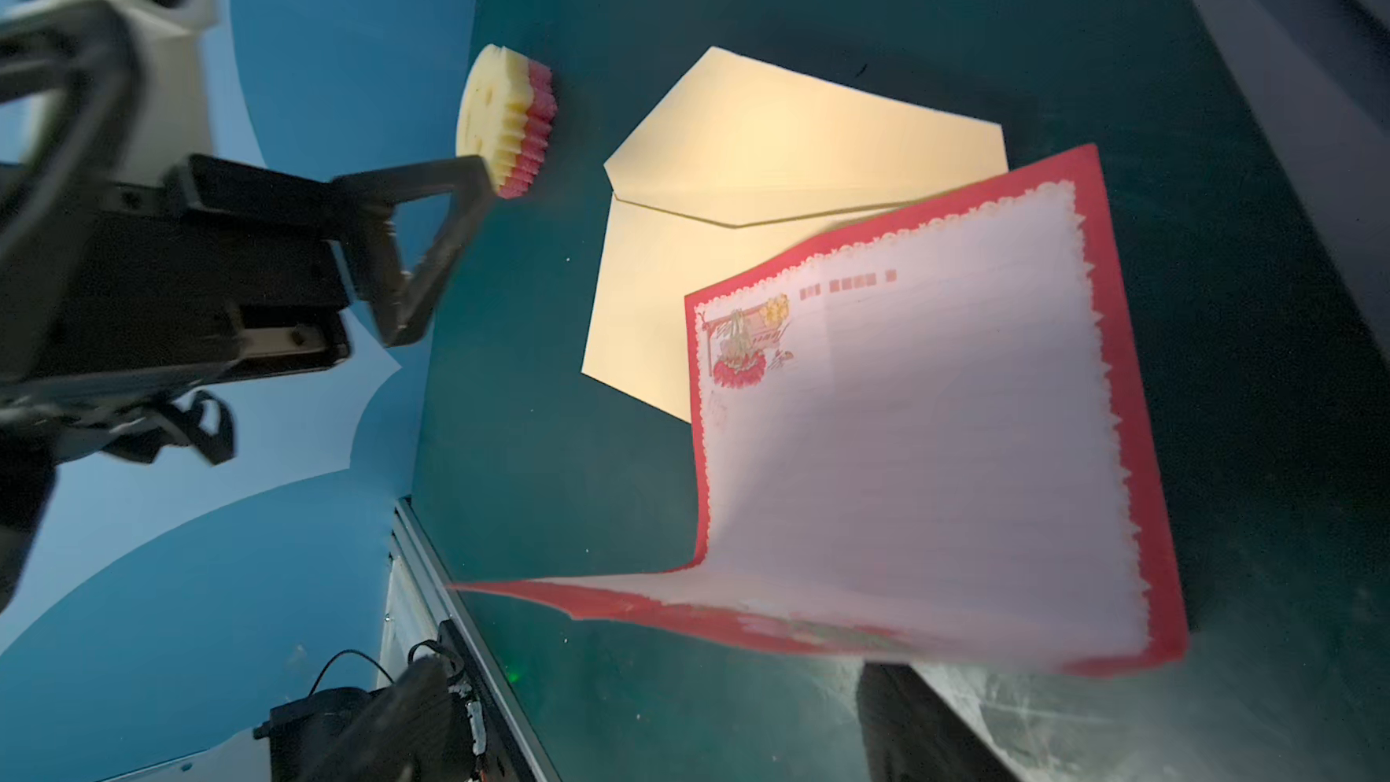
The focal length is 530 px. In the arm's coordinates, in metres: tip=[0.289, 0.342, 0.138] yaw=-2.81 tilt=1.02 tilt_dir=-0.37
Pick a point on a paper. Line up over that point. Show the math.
Paper: at (930, 499)
Where the gripper would land: (939, 587)
Error right in the picture: about 0.000 m
Error up in the picture: about 0.027 m
Picture right, in the arm's axes = (cos(yaw), sin(yaw)) = (cos(-2.81), sin(-2.81)) = (-0.946, -0.326)
Picture up, in the arm's axes = (-sin(yaw), cos(yaw)) = (0.326, -0.946)
Move = error right * picture right + error up * picture up = 0.000 * (-0.946, -0.326) + 0.027 * (0.326, -0.946) = (0.009, -0.026) m
New position = tip + move = (0.289, 0.342) + (0.009, -0.026) = (0.298, 0.316) m
Distance to move = sqrt(0.009^2 + (-0.026)^2) = 0.028 m
Lined up before moving (within 0.02 m)? 0.028 >= 0.02, so no
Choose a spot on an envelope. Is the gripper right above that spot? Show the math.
Envelope: at (768, 155)
Where the gripper would land: (939, 587)
Error right in the picture: about -0.059 m
Error up in the picture: about 0.163 m
Picture right, in the arm's axes = (cos(yaw), sin(yaw)) = (cos(-2.81), sin(-2.81)) = (-0.946, -0.326)
Picture up, in the arm's axes = (-sin(yaw), cos(yaw)) = (0.326, -0.946)
Move = error right * picture right + error up * picture up = -0.059 * (-0.946, -0.326) + 0.163 * (0.326, -0.946) = (0.109, -0.135) m
New position = tip + move = (0.289, 0.342) + (0.109, -0.135) = (0.398, 0.207) m
Distance to move = sqrt(0.109^2 + (-0.135)^2) = 0.174 m
Lined up (within 0.02 m)? 0.174 >= 0.02, so no
